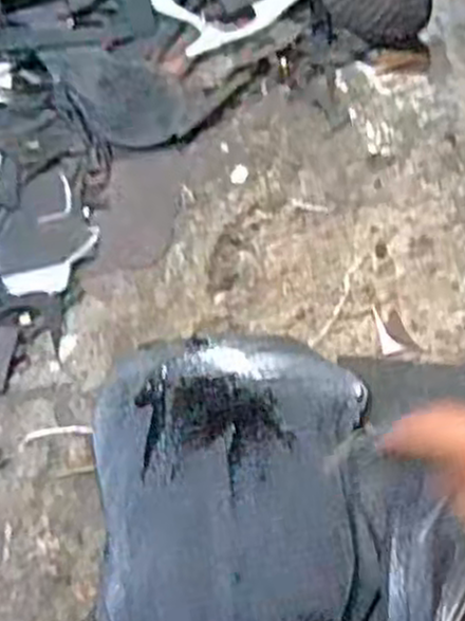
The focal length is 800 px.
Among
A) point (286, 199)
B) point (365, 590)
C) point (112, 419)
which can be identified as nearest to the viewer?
point (365, 590)

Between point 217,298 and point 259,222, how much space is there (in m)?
0.094

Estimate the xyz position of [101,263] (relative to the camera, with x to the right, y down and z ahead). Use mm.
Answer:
(-116, -38, 780)

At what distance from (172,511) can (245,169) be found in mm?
345

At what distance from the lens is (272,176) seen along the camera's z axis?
80.9 centimetres

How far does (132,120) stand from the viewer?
0.859 metres

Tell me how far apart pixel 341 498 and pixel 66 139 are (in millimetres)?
464

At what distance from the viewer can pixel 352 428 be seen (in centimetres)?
65.6

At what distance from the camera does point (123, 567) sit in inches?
24.34

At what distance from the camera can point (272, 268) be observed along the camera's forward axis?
76.4 cm

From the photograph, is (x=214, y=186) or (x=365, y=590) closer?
(x=365, y=590)

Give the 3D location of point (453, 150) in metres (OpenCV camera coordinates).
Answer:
(0.222, -0.157, 0.805)

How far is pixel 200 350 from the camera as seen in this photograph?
0.702 metres

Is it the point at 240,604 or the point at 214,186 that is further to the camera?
the point at 214,186

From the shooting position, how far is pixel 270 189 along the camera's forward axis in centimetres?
80.2

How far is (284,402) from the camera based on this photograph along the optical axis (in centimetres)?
66.4

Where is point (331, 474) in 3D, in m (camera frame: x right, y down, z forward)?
(0.079, 0.131, 0.628)

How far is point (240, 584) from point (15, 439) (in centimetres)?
24.0

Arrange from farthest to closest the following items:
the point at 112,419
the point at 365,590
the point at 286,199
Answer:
the point at 286,199 > the point at 112,419 > the point at 365,590

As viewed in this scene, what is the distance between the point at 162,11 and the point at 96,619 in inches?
24.96

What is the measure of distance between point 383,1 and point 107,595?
642 millimetres

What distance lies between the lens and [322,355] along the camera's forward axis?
27.90 inches
